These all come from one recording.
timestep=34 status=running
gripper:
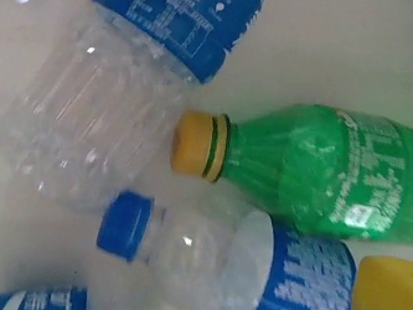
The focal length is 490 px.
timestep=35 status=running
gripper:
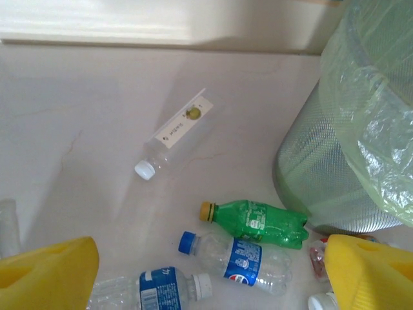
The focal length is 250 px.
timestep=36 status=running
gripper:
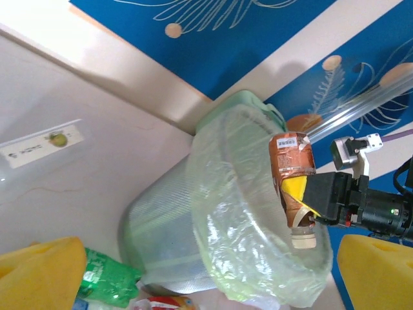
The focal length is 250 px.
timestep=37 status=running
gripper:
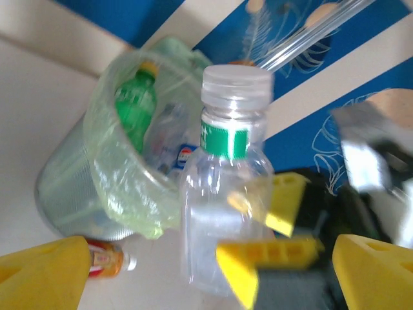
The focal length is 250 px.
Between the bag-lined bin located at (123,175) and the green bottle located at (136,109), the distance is 10.8 cm.
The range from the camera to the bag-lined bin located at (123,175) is 27.9 cm.
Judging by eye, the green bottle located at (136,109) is 34.7 cm from the camera.
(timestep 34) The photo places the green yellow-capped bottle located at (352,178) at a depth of 21.8 cm.
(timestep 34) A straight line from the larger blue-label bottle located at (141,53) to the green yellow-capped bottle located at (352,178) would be 10.3 cm long.
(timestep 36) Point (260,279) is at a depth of 26.5 cm.
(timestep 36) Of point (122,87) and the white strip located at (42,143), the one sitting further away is point (122,87).
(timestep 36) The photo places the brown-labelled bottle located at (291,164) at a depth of 35.7 cm.
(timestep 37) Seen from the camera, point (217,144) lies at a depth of 14.9 cm.
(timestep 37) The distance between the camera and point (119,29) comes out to 63.7 cm.
